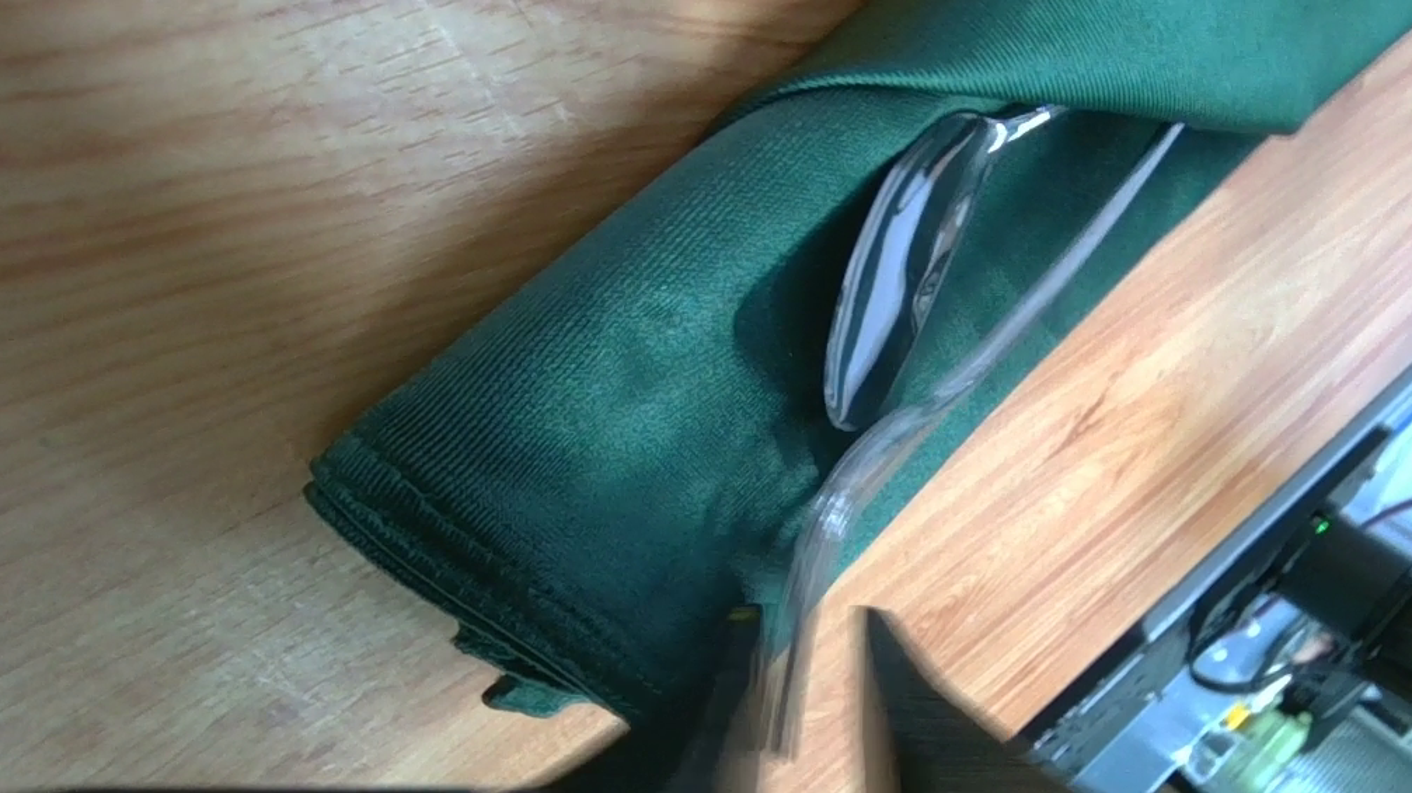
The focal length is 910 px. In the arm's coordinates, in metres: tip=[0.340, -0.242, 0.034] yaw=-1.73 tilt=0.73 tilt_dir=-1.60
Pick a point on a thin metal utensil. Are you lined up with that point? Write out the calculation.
Thin metal utensil: pixel (882, 446)
Where the gripper would land if lowered straight down: (721, 543)
Error right in the picture ~ 0.022 m
Error up in the picture ~ 0.022 m
Picture right, in the arm's axes = (cos(yaw), sin(yaw)) = (cos(-1.73), sin(-1.73)) = (-0.159, -0.987)
Picture up, in the arm's axes = (-sin(yaw), cos(yaw)) = (0.987, -0.159)
Move = error right * picture right + error up * picture up = 0.022 * (-0.159, -0.987) + 0.022 * (0.987, -0.159) = (0.018, -0.025) m
Target = tip + move = (0.340, -0.242) + (0.018, -0.025) = (0.358, -0.267) m
Distance to move = sqrt(0.018**2 + (-0.025)**2) = 0.031 m
Lined up (within 0.02 m)? 0.031 >= 0.02, so no
